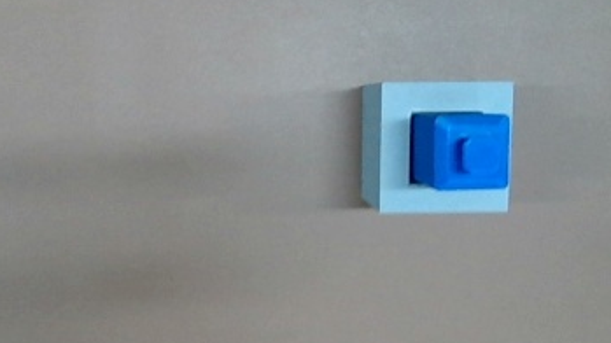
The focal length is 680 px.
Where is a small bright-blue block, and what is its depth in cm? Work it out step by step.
Pixel: (459, 149)
Endpoints: (460, 112), (460, 189)
Span in the image = 189 − 112 = 77 px
Physical span ≈ 4.7 cm
Depth = focal length × physical span / span in the image = 680 × 4.7 / 77 = 41.5 cm
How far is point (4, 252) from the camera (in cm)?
55.3
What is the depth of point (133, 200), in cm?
54.8
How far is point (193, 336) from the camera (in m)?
0.56
